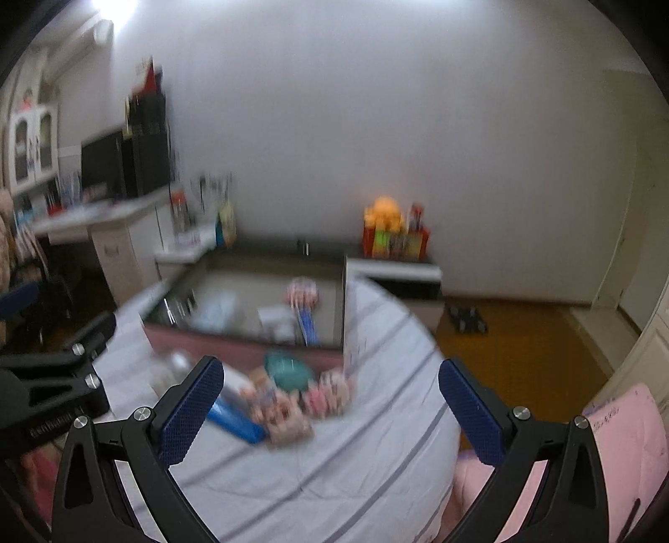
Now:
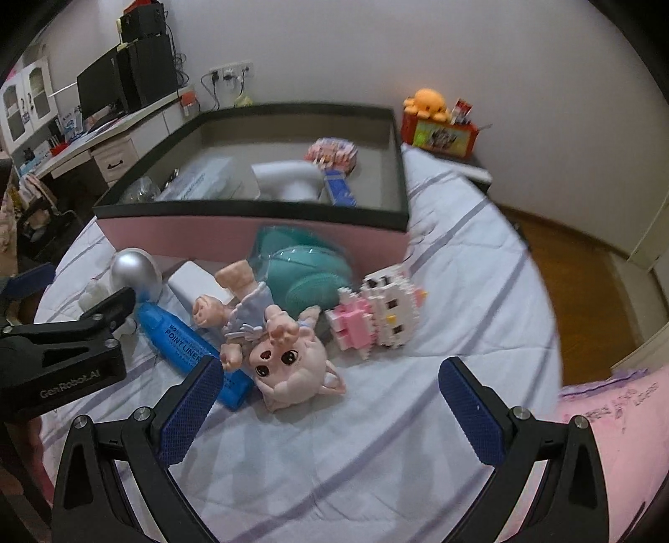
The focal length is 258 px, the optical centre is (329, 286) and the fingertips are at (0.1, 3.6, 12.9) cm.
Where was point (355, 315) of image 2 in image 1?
[317, 396]
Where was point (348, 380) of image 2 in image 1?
[315, 428]
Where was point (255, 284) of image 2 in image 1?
[268, 380]
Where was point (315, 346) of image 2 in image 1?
[298, 408]
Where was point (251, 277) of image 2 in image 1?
[267, 377]
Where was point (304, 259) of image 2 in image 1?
[289, 368]
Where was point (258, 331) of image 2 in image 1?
[271, 402]
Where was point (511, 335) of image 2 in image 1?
[412, 404]
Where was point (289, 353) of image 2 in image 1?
[286, 411]
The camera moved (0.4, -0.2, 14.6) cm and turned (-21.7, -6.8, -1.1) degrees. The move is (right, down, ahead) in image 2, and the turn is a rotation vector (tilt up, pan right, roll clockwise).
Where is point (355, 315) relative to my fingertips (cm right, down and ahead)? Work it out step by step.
Same point in image 1: (317, 396)
Lens distortion: too large to triangulate
Depth by eye ≈ 13.2 cm
Right of the camera = (x - centre x) · depth / focal length = (355 - 329) · 13.2 / 258 = 1.3 cm
Down from the camera = (y - centre y) · depth / focal length = (315 - 286) · 13.2 / 258 = 1.5 cm
Offset = (right, down, depth) - fingertips = (1.3, 1.5, 13.2) - (0.1, 3.6, 12.9) = (1.2, -2.1, 0.3) cm
Is that point where the fingertips would close? no
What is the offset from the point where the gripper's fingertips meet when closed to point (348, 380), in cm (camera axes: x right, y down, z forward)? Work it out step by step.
Same point in image 1: (315, 428)
Lens distortion: too large to triangulate
Depth by eye ≈ 13.6 cm
Right of the camera ≈ 1.1 cm
Down from the camera ≈ 5.2 cm
Offset = (right, down, depth) - fingertips = (1.1, 5.2, 13.6) - (0.1, 3.6, 12.9) = (1.0, 1.6, 0.7) cm
Is that point where the fingertips would close? maybe
